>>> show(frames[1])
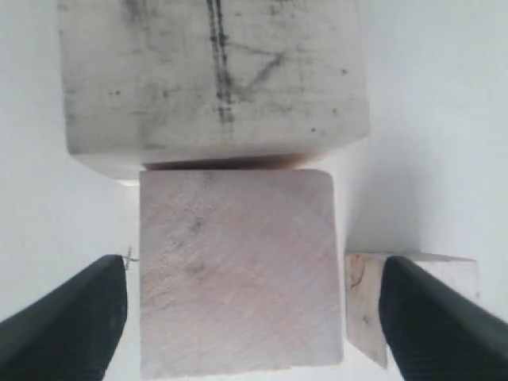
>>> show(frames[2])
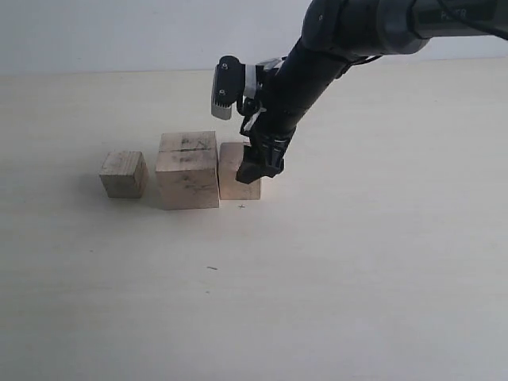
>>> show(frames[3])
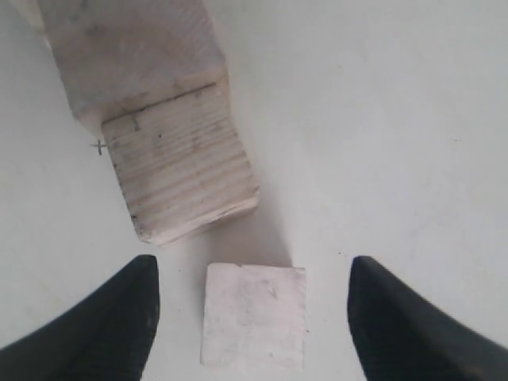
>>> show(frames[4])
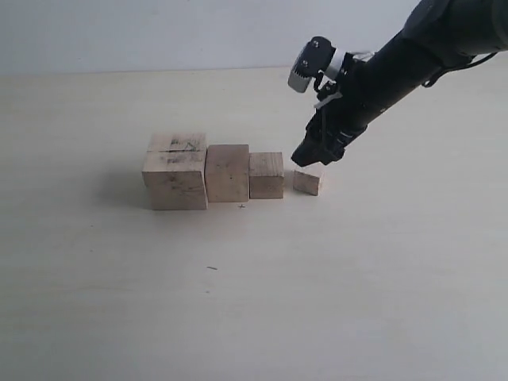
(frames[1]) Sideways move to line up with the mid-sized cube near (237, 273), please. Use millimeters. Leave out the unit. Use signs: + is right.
-4
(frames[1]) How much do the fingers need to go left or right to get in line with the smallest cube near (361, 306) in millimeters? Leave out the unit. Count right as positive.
46
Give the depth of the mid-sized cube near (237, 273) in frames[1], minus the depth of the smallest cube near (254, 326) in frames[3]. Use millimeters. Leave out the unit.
-39
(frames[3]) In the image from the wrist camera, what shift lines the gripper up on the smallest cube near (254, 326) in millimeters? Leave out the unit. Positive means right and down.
[1, 33]
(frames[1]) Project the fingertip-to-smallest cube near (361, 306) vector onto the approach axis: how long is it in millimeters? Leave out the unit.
33
